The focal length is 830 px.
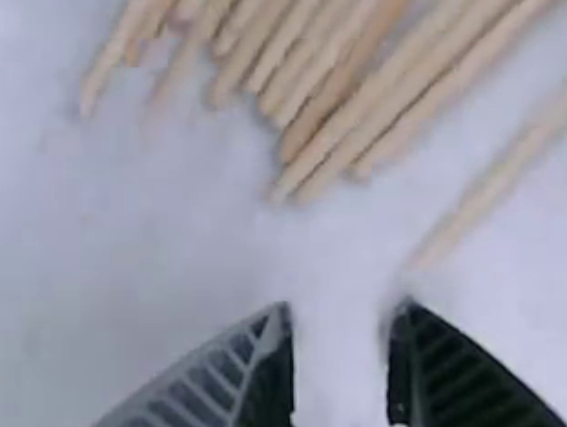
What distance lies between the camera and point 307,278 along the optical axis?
0.655 feet

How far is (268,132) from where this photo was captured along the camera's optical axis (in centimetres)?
19.2

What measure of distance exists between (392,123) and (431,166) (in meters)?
0.014

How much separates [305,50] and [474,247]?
2.36 inches

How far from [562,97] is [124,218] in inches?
4.19

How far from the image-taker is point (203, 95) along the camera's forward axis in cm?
19.2

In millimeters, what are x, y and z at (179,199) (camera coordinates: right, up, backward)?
(-25, 3, -201)

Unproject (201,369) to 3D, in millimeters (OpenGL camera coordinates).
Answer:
(-12, -22, -120)

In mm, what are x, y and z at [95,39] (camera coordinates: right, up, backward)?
(-44, 41, -197)

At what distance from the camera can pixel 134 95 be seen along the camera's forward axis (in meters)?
0.197

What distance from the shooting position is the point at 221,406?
0.368 ft

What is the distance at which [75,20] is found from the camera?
0.646 feet

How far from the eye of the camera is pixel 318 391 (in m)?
0.208

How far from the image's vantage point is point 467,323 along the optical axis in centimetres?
19.6

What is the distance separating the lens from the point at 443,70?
17.8 cm

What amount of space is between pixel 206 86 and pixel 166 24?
0.016 meters

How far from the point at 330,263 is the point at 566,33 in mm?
74

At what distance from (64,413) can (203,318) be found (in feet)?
0.159
